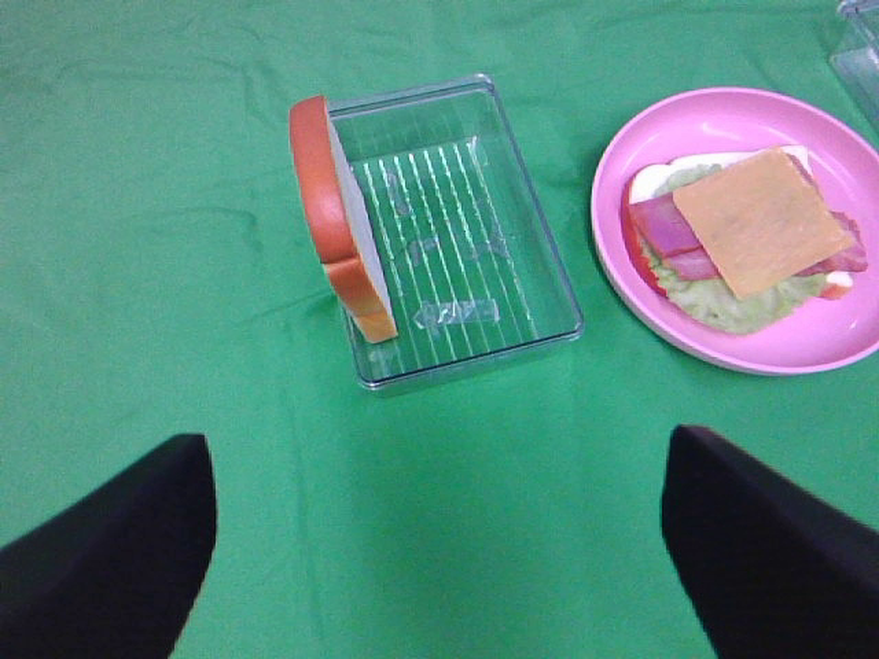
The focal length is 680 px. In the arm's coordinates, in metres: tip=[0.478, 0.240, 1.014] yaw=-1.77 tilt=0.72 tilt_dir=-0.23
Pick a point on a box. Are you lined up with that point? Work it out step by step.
Box: pixel (481, 291)
Where the gripper would land if lowered vertically: (412, 527)
Offset right in the picture ≈ 0.043 m
Offset up in the picture ≈ 0.146 m
Picture right, in the arm's axes = (cos(yaw), sin(yaw)) = (cos(-1.77), sin(-1.77)) = (-0.198, -0.980)
Picture up, in the arm's axes = (-sin(yaw), cos(yaw)) = (0.980, -0.198)
Move = offset right × picture right + offset up × picture up = 0.043 × (-0.198, -0.980) + 0.146 × (0.980, -0.198) = (0.135, -0.071) m
Target = tip + move = (0.478, 0.240) + (0.135, -0.071) = (0.613, 0.169) m
Length of the move = √(0.135² + (-0.071)²) = 0.153 m
Lined up (within 0.02 m)? 0.153 ≥ 0.02, so no
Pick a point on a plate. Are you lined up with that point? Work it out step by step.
Plate: pixel (826, 335)
Where the gripper would land if lowered vertically: (412, 527)
Offset right in the picture ≈ 0.259 m
Offset up in the picture ≈ 0.118 m
Picture right, in the arm's axes = (cos(yaw), sin(yaw)) = (cos(-1.77), sin(-1.77)) = (-0.198, -0.980)
Picture up, in the arm's axes = (-sin(yaw), cos(yaw)) = (0.980, -0.198)
Move = offset right × picture right + offset up × picture up = 0.259 × (-0.198, -0.980) + 0.118 × (0.980, -0.198) = (0.064, -0.277) m
Target = tip + move = (0.478, 0.240) + (0.064, -0.277) = (0.542, -0.037) m
Length of the move = √(0.064² + (-0.277)²) = 0.284 m
Lined up (within 0.02 m)? 0.284 ≥ 0.02, so no
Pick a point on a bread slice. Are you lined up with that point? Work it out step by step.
Bread slice: pixel (334, 205)
Where the gripper would land if lowered vertically: (412, 527)
Offset right in the picture ≈ -0.041 m
Offset up in the picture ≈ 0.137 m
Picture right, in the arm's axes = (cos(yaw), sin(yaw)) = (cos(-1.77), sin(-1.77)) = (-0.198, -0.980)
Picture up, in the arm's axes = (-sin(yaw), cos(yaw)) = (0.980, -0.198)
Move = offset right × picture right + offset up × picture up = -0.041 × (-0.198, -0.980) + 0.137 × (0.980, -0.198) = (0.142, 0.013) m
Target = tip + move = (0.478, 0.240) + (0.142, 0.013) = (0.620, 0.253) m
Length of the move = √(0.142² + 0.013²) = 0.143 m
Lined up (within 0.02 m)? 0.143 ≥ 0.02, so no
